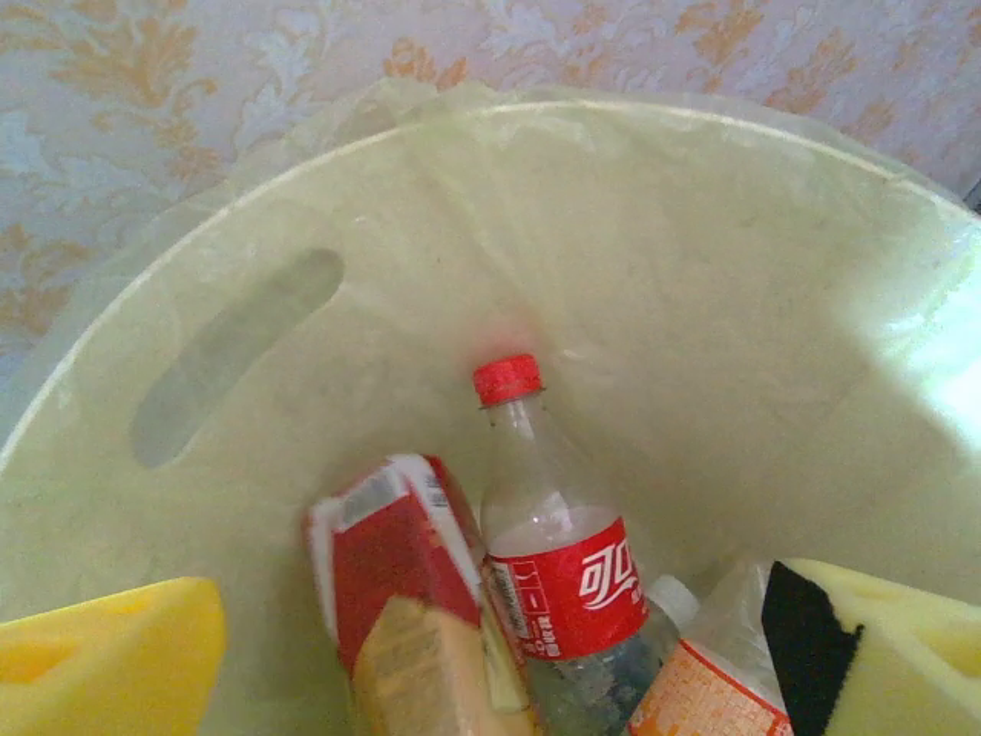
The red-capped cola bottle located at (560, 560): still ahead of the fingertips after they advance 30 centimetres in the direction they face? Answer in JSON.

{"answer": false}

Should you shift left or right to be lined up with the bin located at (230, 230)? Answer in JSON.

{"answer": "left"}

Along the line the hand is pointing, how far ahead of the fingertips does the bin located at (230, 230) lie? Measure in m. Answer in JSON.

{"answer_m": 0.096}

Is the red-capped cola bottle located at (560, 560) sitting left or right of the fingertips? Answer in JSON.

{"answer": "right"}

